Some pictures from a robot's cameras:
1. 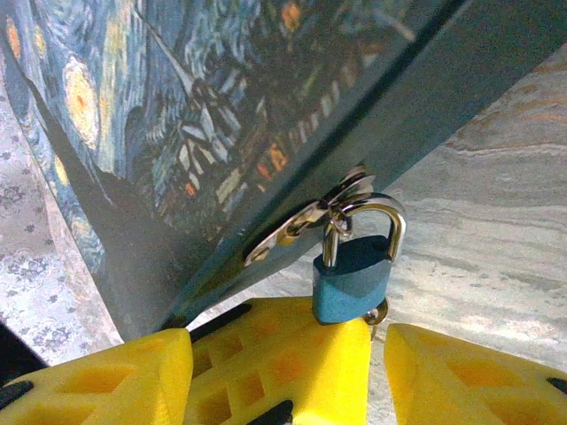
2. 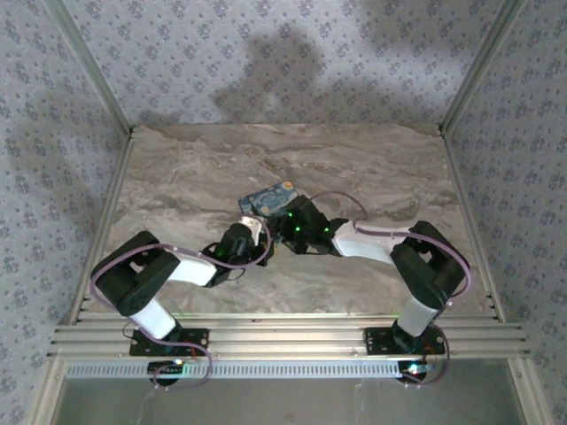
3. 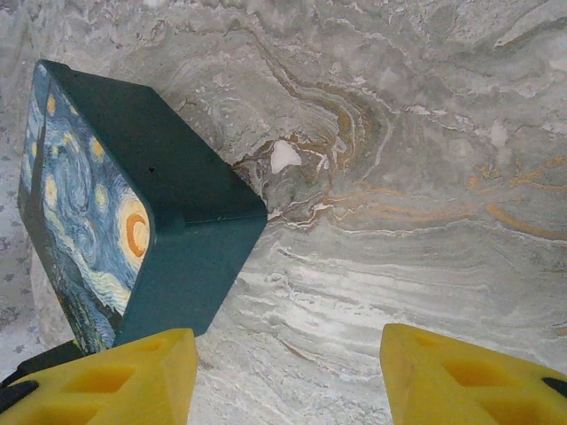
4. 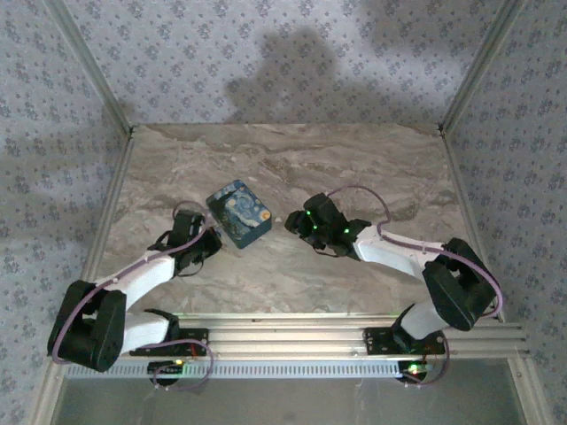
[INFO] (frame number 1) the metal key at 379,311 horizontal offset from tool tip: 3.2cm right
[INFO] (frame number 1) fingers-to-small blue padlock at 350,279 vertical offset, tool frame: 1.4cm up
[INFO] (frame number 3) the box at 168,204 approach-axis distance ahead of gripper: 7.0cm
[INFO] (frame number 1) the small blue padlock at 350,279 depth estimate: 9.7cm
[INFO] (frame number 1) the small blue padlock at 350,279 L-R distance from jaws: 1.7cm right
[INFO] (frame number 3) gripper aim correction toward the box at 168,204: 5.2cm left; 1.0cm up
